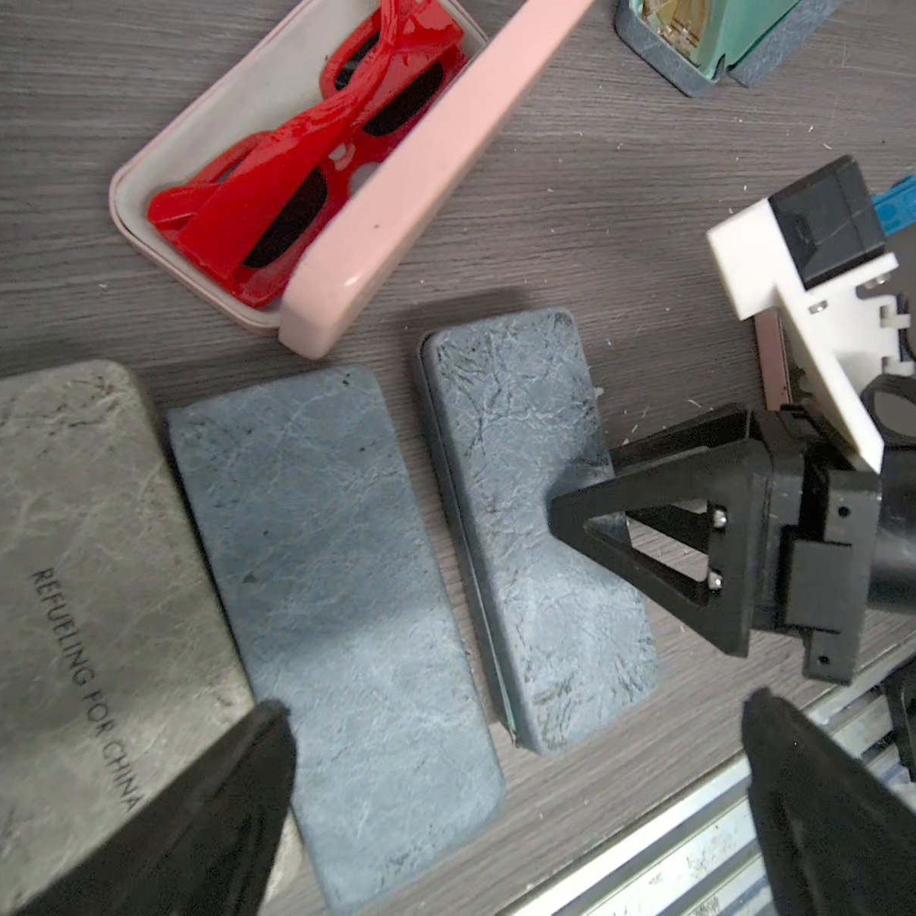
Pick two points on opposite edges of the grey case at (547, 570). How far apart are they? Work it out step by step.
Actual size ≈ 15.5 cm
Endpoints: (488, 320), (587, 735)
Size in the image = √((587 - 488)² + (735 - 320)²) = 427 px
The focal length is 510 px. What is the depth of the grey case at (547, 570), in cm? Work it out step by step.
Depth = focal length · actual size / size in the image = 510 · 15.5 / 427 = 18.5 cm
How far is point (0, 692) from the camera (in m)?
0.128
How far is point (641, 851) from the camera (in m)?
0.244
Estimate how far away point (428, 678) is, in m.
0.174
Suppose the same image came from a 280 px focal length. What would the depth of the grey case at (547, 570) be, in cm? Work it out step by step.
Depth = focal length · actual size / size in the image = 280 · 15.5 / 427 = 10.2 cm
